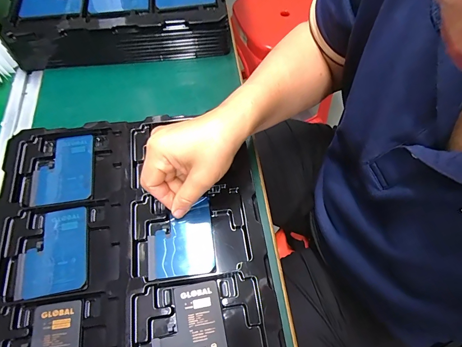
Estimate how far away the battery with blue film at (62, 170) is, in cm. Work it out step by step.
Endpoints: (62, 137), (62, 203)
Actual size ≈ 7.7 cm
Size in pixels = 203 - 137 = 66 px
Focal length ≈ 290 px
Depth = focal length · actual size / size in pixels = 290 · 7.7 / 66 = 33.8 cm
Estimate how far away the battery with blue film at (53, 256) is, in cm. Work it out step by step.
Endpoints: (51, 212), (51, 295)
Actual size ≈ 8.5 cm
Size in pixels = 295 - 212 = 83 px
Depth = focal length · actual size / size in pixels = 290 · 8.5 / 83 = 29.7 cm
